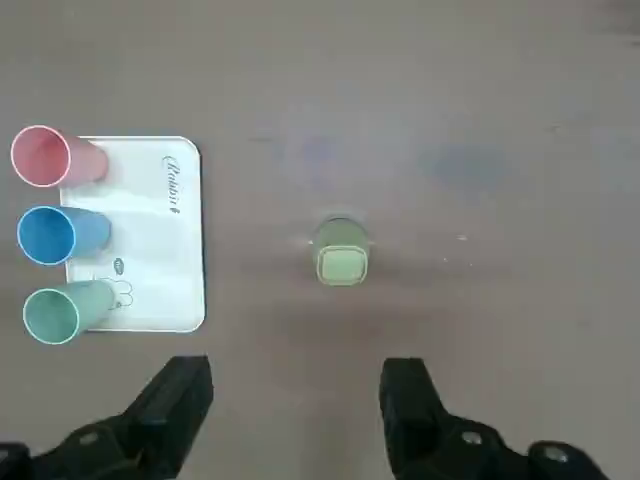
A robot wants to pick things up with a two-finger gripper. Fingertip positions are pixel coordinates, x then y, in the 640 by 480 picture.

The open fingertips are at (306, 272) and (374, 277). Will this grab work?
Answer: Yes

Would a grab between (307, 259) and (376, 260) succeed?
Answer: Yes

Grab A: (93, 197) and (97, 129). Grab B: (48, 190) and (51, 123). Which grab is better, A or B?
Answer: B

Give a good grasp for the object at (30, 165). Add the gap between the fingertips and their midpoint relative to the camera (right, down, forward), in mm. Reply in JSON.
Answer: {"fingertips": [[56, 191], [58, 124]], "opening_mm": 90, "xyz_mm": [-359, -116, 517]}

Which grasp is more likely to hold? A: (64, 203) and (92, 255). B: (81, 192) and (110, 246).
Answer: A

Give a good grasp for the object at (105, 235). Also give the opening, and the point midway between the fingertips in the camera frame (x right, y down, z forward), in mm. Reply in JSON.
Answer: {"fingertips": [[78, 201], [81, 263]], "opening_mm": 86, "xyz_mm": [-336, -15, 530]}

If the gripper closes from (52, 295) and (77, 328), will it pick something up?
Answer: No

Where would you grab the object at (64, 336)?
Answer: [[50, 282], [80, 338]]

